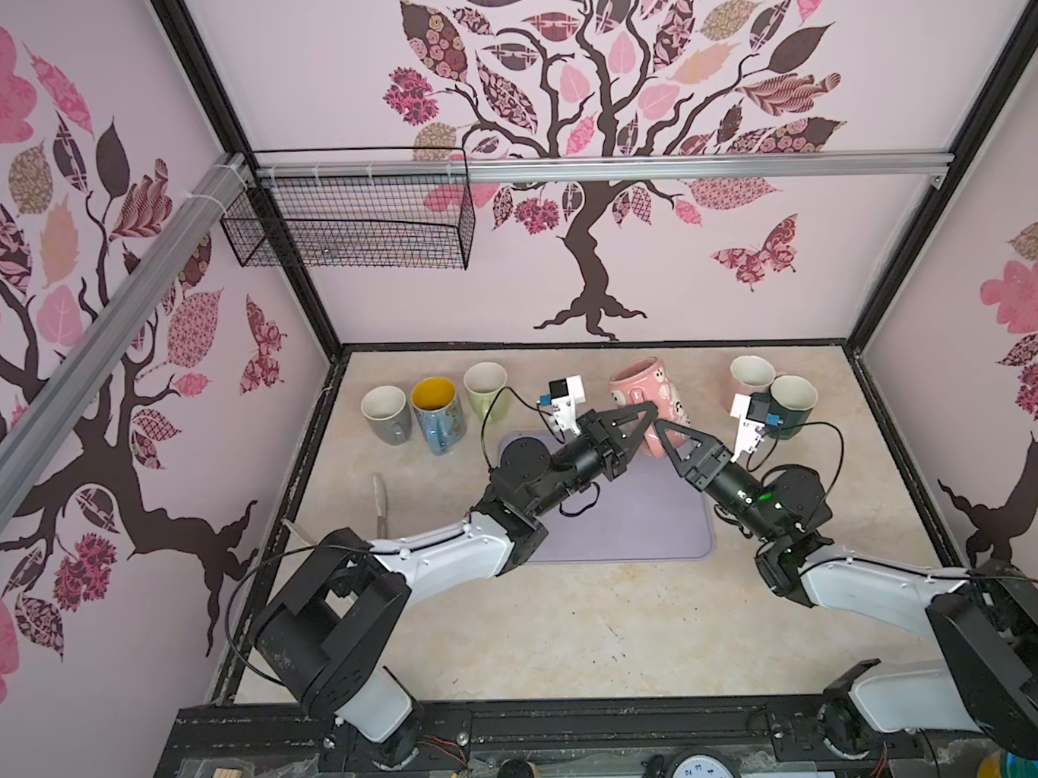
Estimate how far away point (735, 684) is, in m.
0.808
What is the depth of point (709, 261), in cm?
113.4
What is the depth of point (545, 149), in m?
0.938
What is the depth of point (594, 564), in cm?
91.8
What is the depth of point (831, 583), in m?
0.606
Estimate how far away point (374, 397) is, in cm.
103.0
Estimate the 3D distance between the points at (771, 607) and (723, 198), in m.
0.719
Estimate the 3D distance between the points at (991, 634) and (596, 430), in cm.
41.5
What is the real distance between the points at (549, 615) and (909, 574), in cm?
52.7
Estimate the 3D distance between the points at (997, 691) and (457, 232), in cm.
81.3
